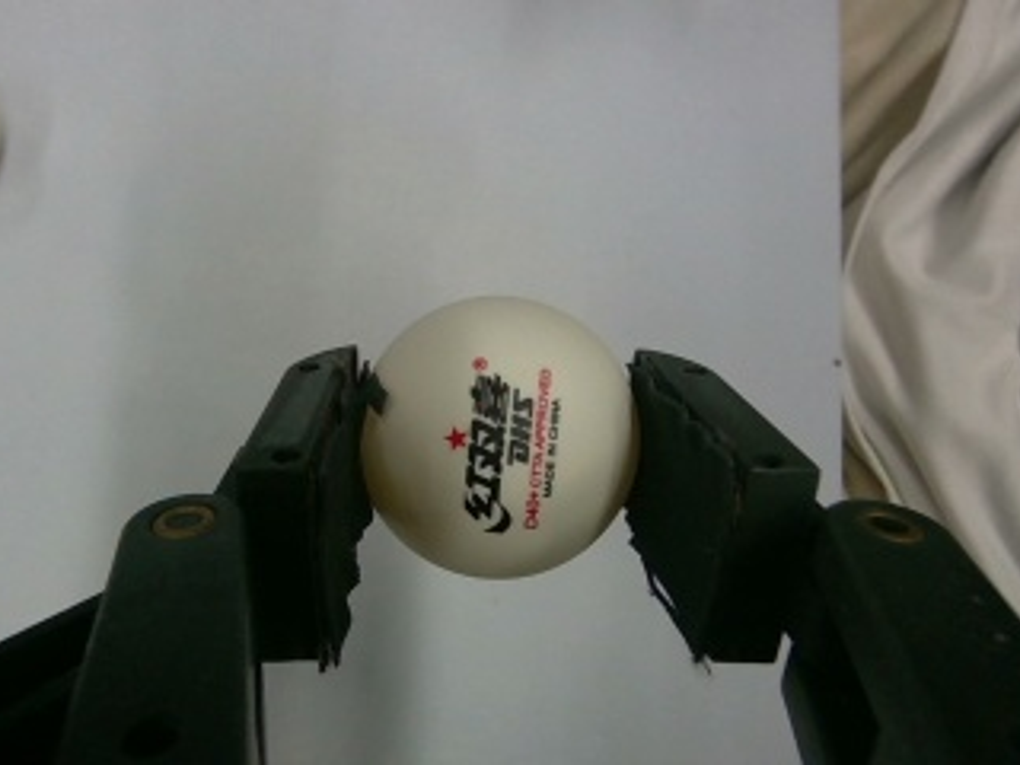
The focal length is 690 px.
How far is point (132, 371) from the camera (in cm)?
23.3
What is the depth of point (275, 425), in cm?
8.2
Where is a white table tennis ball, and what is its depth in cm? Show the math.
Pixel: (498, 447)
Edge pixels: (364, 436), (635, 436)
Size in pixels = 635 - 364 = 271 px
True size ≈ 3.4 cm
Distance = focal length × true size / size in pixels = 690 × 3.4 / 271 = 8.7 cm
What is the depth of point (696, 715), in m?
0.216
